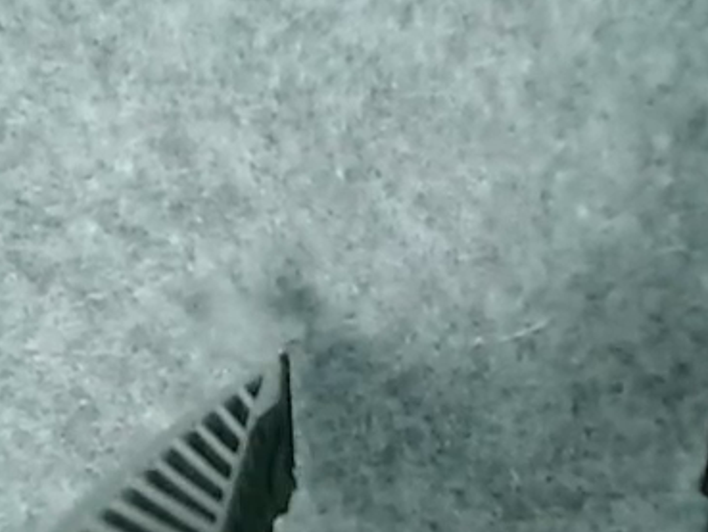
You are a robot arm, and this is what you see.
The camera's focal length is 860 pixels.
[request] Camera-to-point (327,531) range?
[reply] 13.4 cm.
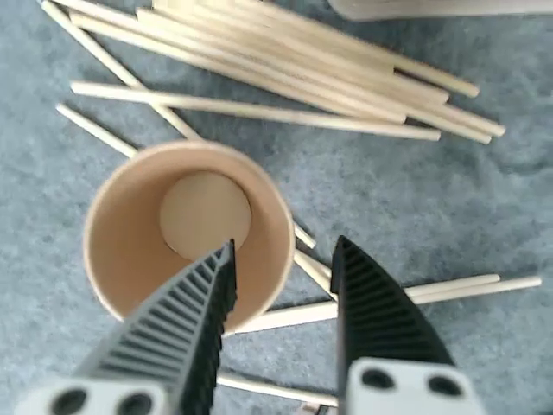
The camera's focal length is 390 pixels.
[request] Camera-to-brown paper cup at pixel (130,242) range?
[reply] 18.0 cm.
